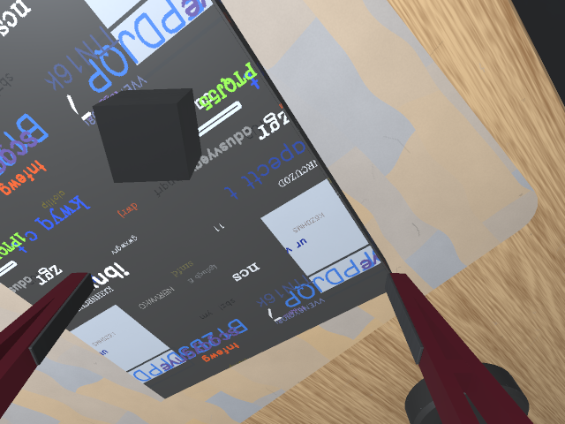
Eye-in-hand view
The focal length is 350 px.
Query: Judging from the image, how far is the book at pixel (177, 241) from the block at pixel (149, 134), in millimetres? Digits only.
Result: 68
Query: How far does the book at pixel (177, 241) lie from the point of view of this shot, in millimetres? Digits only.
Result: 173
Query: Quick one: depth of the block at pixel (149, 134), in millimetres? Digits only.
Result: 119
